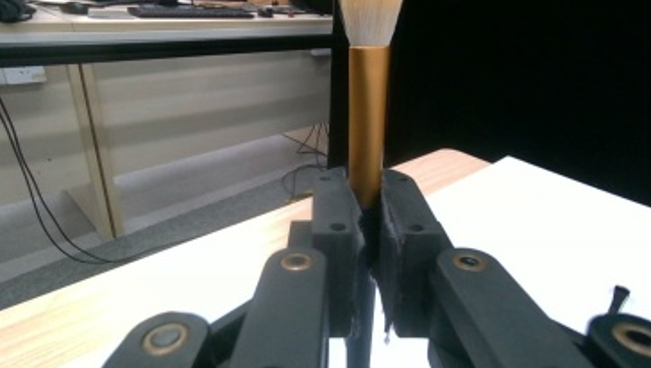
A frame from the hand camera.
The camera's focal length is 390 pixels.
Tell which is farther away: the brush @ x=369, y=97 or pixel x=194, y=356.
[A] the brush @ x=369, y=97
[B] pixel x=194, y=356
[A]
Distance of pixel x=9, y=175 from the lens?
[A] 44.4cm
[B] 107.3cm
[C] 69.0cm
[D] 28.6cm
[B]
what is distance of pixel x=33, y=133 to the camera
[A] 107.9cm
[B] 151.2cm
[A]
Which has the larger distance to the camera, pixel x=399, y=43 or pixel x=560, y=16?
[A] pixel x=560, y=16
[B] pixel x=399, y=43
[B]
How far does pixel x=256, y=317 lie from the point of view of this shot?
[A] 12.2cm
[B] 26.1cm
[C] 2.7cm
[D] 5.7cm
[D]
